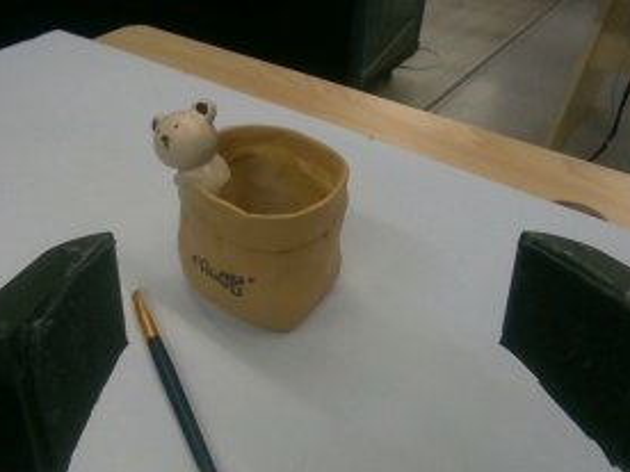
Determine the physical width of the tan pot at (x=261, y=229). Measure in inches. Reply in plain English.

Just about 2.9 inches.

